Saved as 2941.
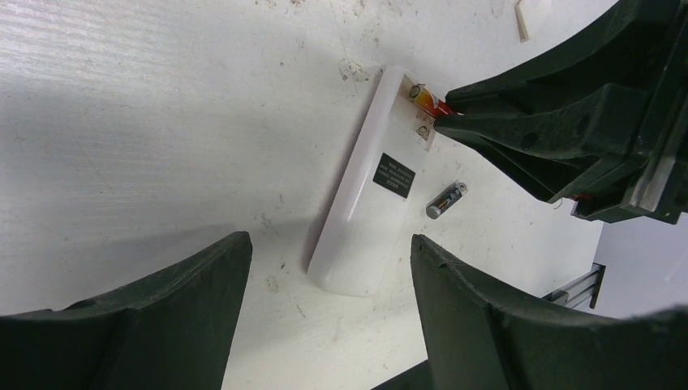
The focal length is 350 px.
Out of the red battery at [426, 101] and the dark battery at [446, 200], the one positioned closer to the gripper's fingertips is the red battery.
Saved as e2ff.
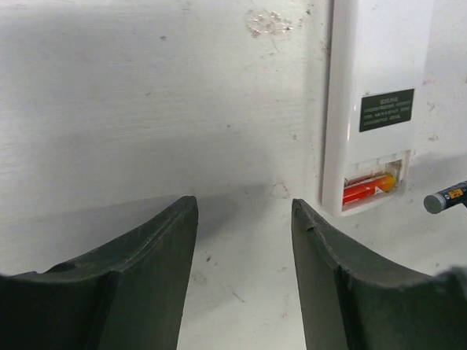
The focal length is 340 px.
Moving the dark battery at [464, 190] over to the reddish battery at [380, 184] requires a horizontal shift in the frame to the left.
